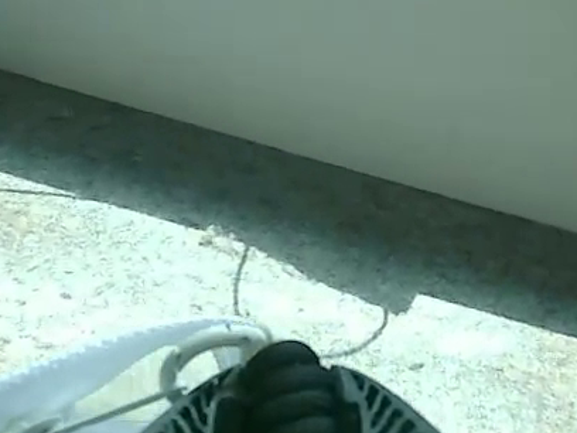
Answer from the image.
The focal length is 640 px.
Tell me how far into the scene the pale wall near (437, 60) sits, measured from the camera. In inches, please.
17.1 in
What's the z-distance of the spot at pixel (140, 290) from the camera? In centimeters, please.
37.7 cm
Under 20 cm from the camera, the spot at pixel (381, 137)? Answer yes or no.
no
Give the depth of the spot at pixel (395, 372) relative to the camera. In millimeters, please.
348 mm
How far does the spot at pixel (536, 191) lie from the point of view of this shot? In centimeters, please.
47.3 cm
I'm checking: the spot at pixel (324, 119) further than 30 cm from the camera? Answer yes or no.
yes
